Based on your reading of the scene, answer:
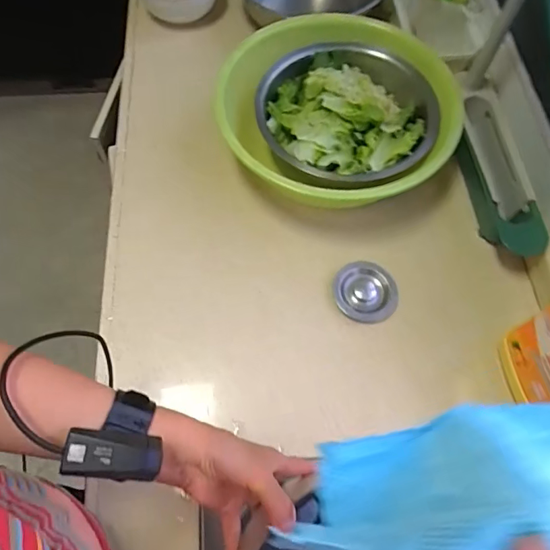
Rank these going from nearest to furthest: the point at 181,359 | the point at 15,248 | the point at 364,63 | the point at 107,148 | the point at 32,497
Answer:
the point at 32,497 < the point at 181,359 < the point at 364,63 < the point at 107,148 < the point at 15,248

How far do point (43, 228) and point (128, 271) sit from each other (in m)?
1.252

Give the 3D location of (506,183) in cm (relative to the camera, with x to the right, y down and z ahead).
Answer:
(35.5, -14.0, 71.7)

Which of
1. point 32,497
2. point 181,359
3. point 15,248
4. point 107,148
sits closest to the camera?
point 32,497

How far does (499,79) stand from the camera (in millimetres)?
706

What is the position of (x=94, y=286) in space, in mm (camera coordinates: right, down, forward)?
(-656, 40, 1700)

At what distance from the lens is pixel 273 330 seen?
2.011ft

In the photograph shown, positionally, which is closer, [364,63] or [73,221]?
[364,63]

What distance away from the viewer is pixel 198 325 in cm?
61.3

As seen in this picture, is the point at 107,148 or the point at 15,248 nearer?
the point at 107,148

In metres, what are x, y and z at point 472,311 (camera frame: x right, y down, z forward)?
(0.269, 0.050, 0.638)

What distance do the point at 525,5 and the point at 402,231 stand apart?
1.051 feet

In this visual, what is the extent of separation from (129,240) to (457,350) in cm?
47.5

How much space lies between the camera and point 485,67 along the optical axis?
0.681 meters

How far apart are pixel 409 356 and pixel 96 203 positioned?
1393mm

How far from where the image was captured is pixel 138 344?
605 millimetres

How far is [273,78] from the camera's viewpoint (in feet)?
2.347

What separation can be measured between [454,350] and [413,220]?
0.199 meters

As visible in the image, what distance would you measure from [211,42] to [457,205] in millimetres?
572

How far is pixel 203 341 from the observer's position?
1.984ft

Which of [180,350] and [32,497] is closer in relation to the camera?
[32,497]

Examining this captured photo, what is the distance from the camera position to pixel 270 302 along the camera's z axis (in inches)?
24.84

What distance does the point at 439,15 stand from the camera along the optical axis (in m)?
0.824
